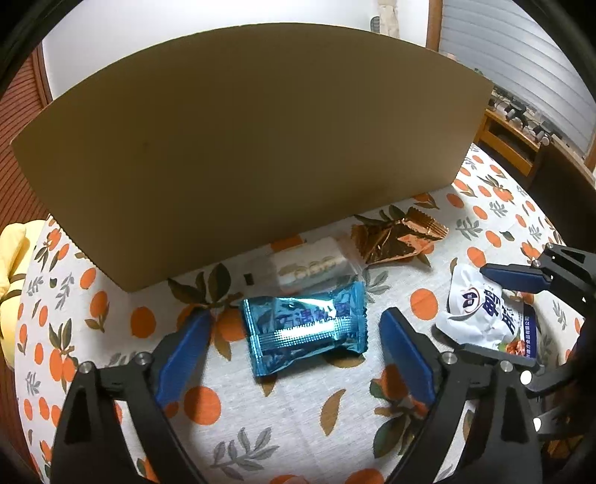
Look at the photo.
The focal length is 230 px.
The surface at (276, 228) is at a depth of 14.0 cm.
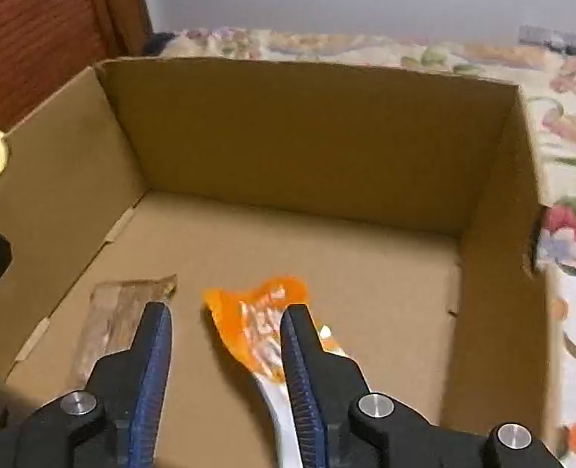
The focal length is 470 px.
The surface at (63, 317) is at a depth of 30.5 cm.
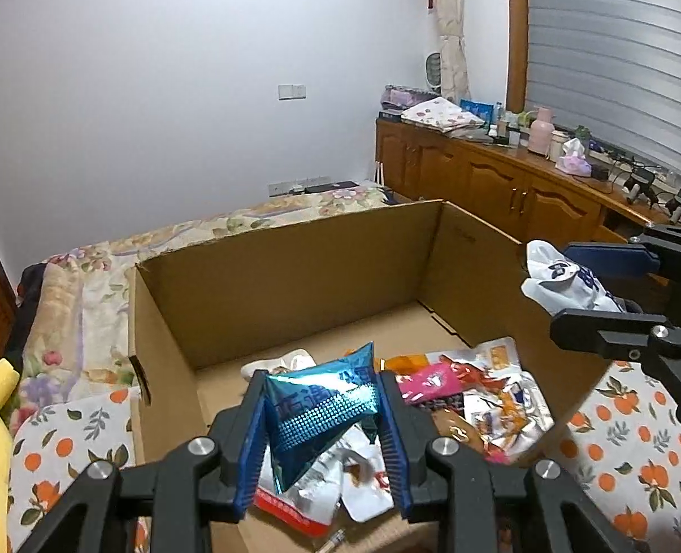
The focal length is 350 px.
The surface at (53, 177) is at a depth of 135.5 cm.
